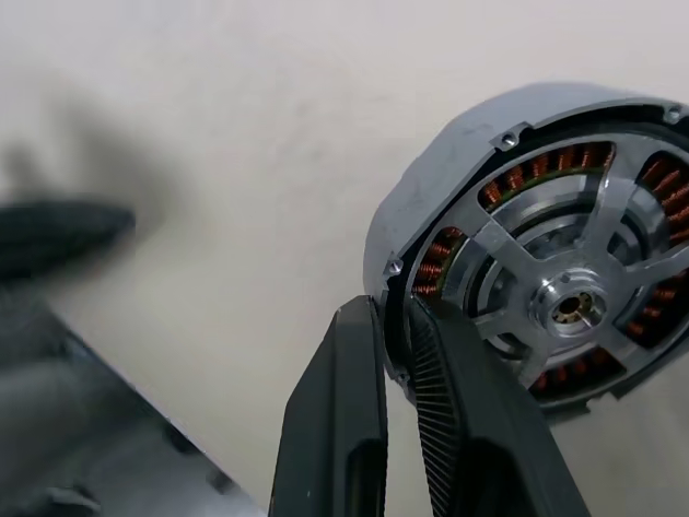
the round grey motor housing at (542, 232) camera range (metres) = 0.09
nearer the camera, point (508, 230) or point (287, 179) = point (508, 230)
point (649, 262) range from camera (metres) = 0.09
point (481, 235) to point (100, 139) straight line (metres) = 0.20
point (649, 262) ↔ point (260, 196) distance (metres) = 0.15
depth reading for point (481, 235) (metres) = 0.09
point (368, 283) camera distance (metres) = 0.10
